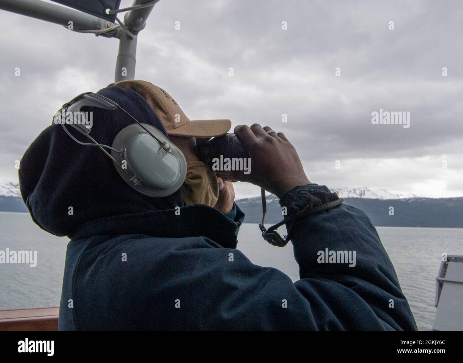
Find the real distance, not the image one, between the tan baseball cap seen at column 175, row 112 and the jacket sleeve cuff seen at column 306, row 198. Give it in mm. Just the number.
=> 263
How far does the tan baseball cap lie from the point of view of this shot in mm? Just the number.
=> 739
